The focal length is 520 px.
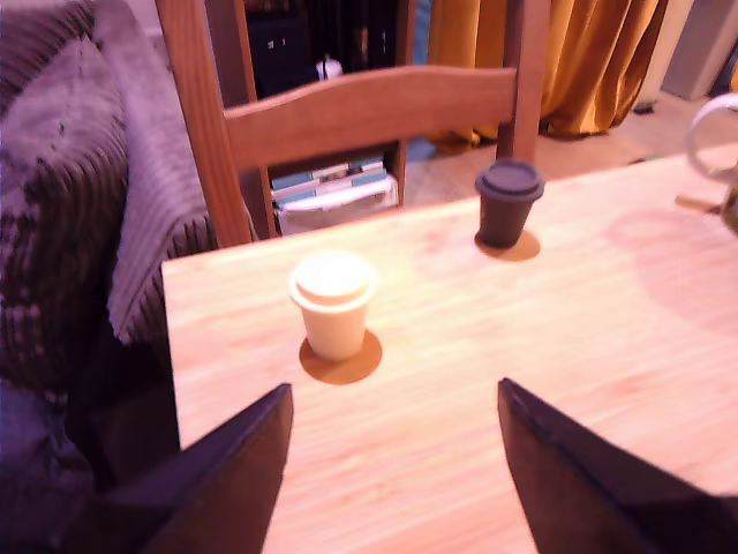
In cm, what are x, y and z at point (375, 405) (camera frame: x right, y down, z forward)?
(0.1, 5.2, 21.9)

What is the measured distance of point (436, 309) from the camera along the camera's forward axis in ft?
0.863

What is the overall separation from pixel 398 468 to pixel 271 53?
3.474ft

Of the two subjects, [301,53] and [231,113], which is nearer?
[231,113]

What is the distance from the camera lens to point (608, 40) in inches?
66.27

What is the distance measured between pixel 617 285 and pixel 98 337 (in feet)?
2.018

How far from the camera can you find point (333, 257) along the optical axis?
8.79 inches

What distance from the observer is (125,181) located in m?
0.664

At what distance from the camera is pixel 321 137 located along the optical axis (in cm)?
45.3

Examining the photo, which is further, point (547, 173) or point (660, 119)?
point (660, 119)

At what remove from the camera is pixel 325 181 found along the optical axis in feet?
4.458

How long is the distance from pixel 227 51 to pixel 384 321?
100.0 cm

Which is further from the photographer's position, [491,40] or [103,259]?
[491,40]

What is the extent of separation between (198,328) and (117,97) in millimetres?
657

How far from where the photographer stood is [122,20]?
101.0 cm

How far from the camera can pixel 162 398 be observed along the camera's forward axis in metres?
0.687

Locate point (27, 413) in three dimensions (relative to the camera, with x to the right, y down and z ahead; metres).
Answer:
(-0.454, 0.174, 0.686)

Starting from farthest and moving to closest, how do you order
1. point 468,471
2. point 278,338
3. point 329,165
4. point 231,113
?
1. point 329,165
2. point 231,113
3. point 278,338
4. point 468,471

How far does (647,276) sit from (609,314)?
0.042m

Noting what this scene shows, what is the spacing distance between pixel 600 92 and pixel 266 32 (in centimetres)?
131.1

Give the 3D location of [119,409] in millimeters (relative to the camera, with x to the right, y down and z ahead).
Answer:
(-324, 164, 670)

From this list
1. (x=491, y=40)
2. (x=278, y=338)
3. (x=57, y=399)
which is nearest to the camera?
(x=278, y=338)

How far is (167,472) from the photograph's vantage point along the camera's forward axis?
0.086 metres
